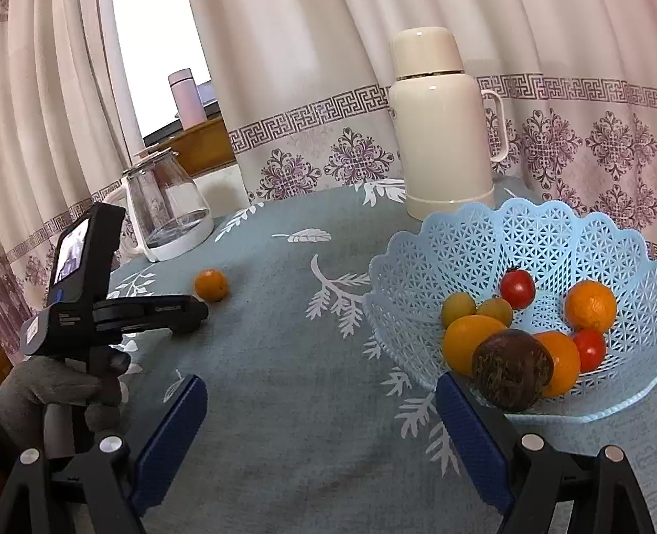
With the surface at (213, 487) as zero, what's the depth of the surface at (398, 199) in millimeters? Answer: 347 millimeters
What's nearer the camera in this picture, the surface at (198, 450) or the surface at (510, 348)? Answer: the surface at (510, 348)
Between the surface at (397, 267) and the surface at (221, 59), what's the distance in millimeters? Answer: 569 millimeters
